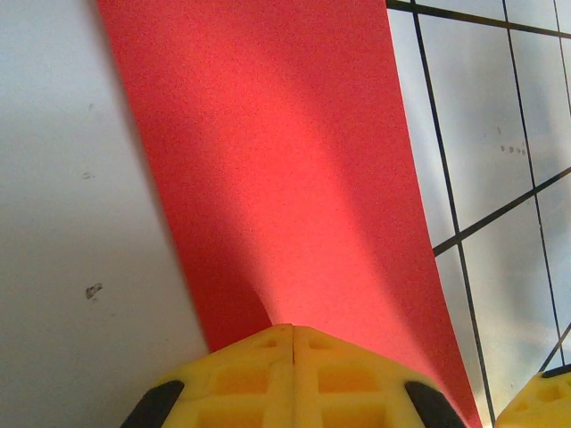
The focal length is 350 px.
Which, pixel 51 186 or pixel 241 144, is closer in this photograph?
pixel 51 186

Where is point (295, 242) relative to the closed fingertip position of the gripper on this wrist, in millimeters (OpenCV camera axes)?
(2, -26, 8)

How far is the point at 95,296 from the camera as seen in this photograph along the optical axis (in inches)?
2.77

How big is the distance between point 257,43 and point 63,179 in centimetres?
6.1

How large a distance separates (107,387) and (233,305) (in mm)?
32

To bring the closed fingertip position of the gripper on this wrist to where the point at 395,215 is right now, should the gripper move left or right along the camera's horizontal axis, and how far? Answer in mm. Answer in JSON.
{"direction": "right", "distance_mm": 40}

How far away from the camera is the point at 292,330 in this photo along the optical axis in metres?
0.087

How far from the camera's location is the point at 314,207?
0.106 m

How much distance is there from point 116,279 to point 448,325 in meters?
0.131

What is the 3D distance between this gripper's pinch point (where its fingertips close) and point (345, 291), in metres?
0.028

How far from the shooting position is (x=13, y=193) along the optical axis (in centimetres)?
6.3

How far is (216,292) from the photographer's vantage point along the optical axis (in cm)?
8.6

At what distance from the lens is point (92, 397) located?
0.226 ft

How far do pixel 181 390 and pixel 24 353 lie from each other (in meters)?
0.029

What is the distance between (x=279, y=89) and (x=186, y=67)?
2.8cm

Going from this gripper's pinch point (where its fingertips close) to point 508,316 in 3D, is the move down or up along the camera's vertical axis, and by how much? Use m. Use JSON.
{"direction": "down", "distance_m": 0.019}

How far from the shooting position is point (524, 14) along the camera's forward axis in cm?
22.2

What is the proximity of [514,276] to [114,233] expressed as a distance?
0.657ft

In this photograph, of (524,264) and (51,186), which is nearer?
(51,186)

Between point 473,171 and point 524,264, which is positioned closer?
point 473,171

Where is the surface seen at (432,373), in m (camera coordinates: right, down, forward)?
(0.058, 0.062, 0.138)

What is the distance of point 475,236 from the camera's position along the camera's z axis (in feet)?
0.544

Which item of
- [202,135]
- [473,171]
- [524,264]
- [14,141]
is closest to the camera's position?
[14,141]

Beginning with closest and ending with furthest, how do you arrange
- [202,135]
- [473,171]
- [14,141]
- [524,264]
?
[14,141]
[202,135]
[473,171]
[524,264]

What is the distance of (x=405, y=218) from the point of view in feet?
0.437

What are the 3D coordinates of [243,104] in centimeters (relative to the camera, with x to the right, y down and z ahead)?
(-1.1, -2.9, 9.3)

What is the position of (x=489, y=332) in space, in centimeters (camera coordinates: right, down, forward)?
(9.9, 5.6, 16.9)
